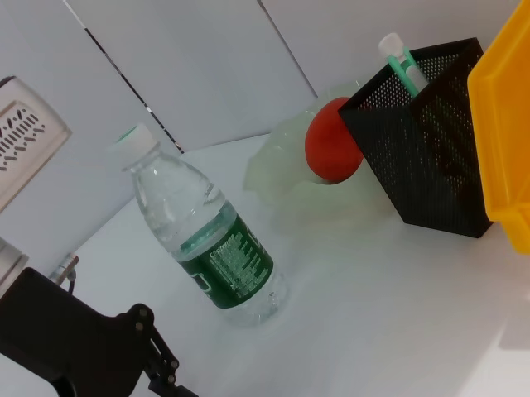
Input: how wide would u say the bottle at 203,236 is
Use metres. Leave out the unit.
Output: 0.060
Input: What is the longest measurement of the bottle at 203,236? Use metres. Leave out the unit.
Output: 0.177
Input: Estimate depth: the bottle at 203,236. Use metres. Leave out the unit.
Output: 0.362
